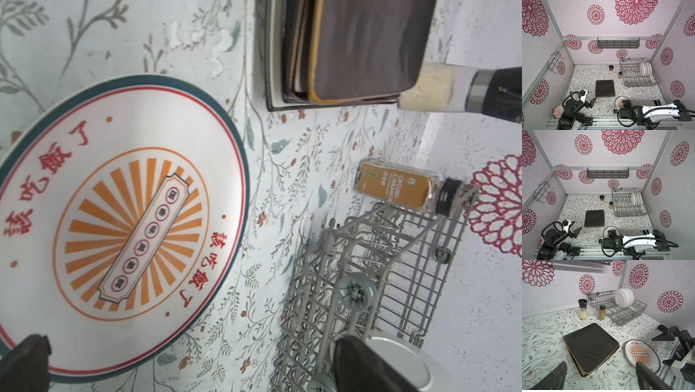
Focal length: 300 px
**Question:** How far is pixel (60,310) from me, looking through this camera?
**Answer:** Maybe 14.9 centimetres.

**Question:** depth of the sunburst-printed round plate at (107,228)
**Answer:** It's roughly 15.9 centimetres from the lens.

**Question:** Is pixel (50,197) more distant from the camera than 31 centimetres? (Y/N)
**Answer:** N.

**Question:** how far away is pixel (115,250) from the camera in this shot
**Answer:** Close to 16.8 centimetres.

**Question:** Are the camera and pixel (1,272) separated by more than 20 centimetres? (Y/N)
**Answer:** N.

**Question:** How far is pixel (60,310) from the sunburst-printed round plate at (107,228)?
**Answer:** Approximately 5.0 centimetres.

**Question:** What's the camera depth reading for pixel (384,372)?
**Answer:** Roughly 8.6 centimetres.

